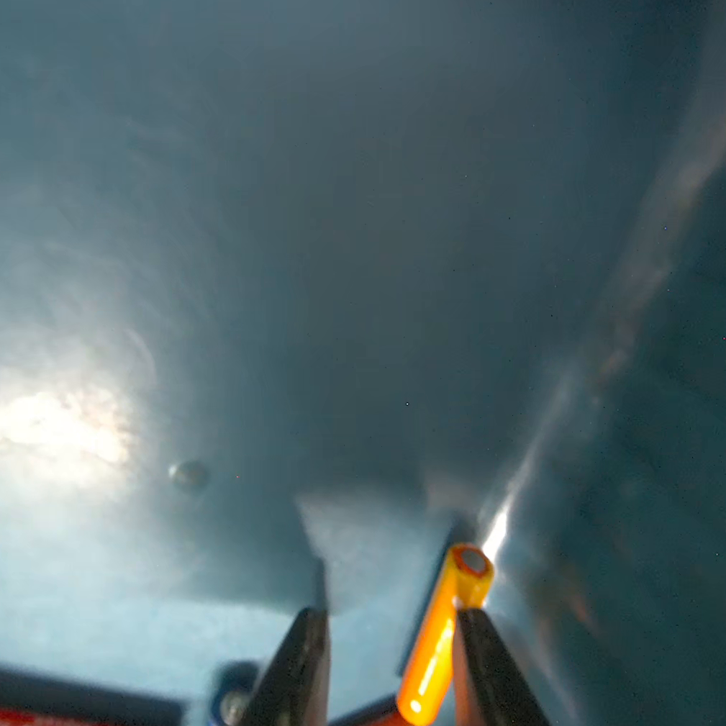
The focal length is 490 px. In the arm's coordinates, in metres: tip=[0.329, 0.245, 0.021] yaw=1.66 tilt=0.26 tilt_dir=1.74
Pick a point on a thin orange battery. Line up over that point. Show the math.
Thin orange battery: at (438, 641)
Where the gripper would land: (374, 599)
Offset right in the image ~ 0.012 m
Offset up in the image ~ -0.007 m
Image right, in the arm's axes = (cos(yaw), sin(yaw)) = (cos(1.66), sin(1.66)) = (-0.089, 0.996)
Image up, in the arm's axes = (-sin(yaw), cos(yaw)) = (-0.996, -0.089)
Move = offset right * image right + offset up * image up = 0.012 * (-0.089, 0.996) + (-0.007) * (-0.996, -0.089) = (0.006, 0.013) m
Goal = tip + move = (0.329, 0.245) + (0.006, 0.013) = (0.335, 0.258) m
Length of the move = sqrt(0.006**2 + 0.013**2) = 0.014 m
Lined up before moving (within 0.02 m)? 0.014 < 0.02, so yes
